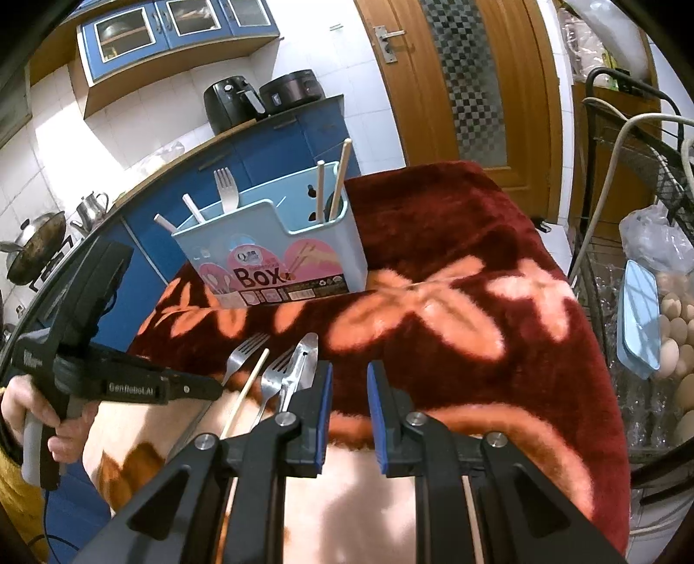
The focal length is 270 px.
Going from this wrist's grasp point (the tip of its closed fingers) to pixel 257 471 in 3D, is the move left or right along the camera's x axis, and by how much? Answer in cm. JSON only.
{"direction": "left", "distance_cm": 2.4}

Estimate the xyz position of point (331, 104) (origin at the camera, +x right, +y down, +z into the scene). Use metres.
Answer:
(-0.087, -1.042, 1.128)

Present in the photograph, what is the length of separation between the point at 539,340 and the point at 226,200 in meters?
0.329

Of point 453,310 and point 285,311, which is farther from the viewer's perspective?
point 285,311

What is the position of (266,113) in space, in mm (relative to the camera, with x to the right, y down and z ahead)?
(-359, -823, 915)

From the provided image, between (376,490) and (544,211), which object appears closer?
(376,490)

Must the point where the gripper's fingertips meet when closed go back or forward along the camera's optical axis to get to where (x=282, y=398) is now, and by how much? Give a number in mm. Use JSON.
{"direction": "forward", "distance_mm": 53}

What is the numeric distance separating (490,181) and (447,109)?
82.0 cm

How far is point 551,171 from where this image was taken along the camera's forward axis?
89.6cm

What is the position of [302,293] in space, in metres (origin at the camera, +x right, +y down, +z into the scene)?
(-0.046, -0.009, 0.265)

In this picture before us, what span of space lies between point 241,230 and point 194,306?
0.213 metres

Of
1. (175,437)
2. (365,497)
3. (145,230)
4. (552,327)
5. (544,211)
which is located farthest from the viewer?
(544,211)

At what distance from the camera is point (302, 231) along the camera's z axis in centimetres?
21.6

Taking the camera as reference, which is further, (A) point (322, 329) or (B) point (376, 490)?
(A) point (322, 329)

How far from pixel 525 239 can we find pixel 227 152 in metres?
0.913

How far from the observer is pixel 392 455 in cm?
6.9

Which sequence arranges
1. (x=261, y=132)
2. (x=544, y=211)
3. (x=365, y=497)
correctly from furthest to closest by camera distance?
1. (x=544, y=211)
2. (x=261, y=132)
3. (x=365, y=497)

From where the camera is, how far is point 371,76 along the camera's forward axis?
100.2 cm

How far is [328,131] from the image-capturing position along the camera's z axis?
116.5 centimetres

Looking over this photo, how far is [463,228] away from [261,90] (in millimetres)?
1384

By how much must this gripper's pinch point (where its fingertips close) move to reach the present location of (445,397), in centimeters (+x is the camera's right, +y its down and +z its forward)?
(6.1, 2.5, 2.5)

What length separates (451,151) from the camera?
96.9cm

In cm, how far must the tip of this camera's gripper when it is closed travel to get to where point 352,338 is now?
8.5

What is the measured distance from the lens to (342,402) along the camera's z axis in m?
0.175

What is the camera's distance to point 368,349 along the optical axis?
20.1cm

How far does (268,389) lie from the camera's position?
19.1 cm

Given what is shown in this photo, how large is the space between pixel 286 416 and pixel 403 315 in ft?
0.501
